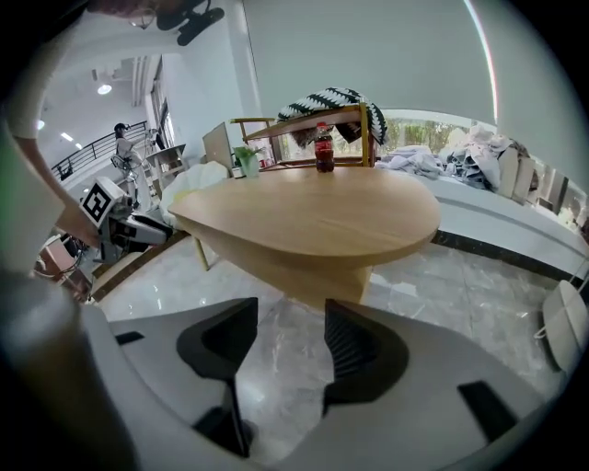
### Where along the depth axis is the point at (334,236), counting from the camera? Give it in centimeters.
13.8 cm

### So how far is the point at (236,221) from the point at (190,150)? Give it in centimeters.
266.6 cm

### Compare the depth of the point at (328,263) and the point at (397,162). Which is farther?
the point at (397,162)

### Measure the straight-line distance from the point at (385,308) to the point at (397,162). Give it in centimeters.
77.0 cm

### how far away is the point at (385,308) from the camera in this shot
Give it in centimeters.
44.5 cm

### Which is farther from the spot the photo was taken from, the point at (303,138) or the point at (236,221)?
the point at (303,138)

